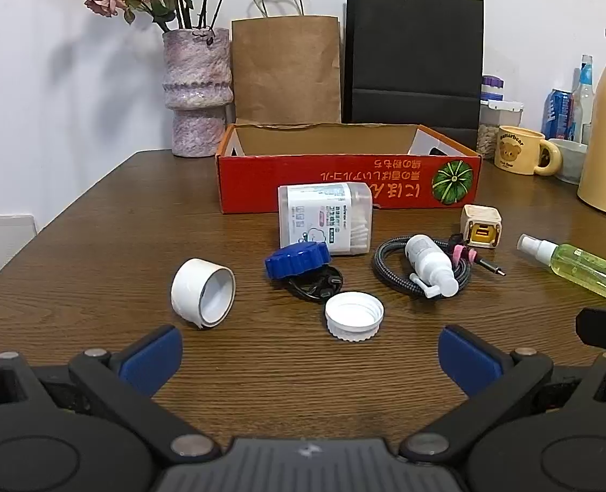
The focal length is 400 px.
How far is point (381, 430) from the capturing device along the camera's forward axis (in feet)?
0.671

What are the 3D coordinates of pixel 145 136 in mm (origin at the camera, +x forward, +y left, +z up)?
(820, 351, 238)

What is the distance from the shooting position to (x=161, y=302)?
0.313 metres

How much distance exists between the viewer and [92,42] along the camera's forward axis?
71.6cm

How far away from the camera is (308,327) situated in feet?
0.954

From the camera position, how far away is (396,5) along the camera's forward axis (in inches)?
24.56

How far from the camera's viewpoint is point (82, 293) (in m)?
0.319

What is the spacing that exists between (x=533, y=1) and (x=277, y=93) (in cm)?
65.2

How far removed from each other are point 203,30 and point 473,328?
0.630 metres

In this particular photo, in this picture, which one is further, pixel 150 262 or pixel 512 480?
pixel 150 262

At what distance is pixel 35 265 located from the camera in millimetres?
358

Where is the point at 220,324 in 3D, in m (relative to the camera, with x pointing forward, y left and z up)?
(0.291, 0.061, -0.059)

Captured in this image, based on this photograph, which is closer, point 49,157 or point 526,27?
point 526,27

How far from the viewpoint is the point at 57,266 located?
0.361 metres

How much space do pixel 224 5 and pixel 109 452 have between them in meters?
0.844

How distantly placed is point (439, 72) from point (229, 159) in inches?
18.42

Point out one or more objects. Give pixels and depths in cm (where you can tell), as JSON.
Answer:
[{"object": "small white bottle", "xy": [430, 271], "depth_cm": 29.8}, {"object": "clear cotton-swab box", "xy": [326, 218]}, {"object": "blue cap", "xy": [299, 260], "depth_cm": 31.3}, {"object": "cream charger cube", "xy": [481, 225], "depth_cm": 39.4}, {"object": "open red cardboard box", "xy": [269, 170], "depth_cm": 45.5}, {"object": "coiled cable", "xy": [385, 273]}]

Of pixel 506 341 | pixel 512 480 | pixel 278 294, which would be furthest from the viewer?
pixel 278 294
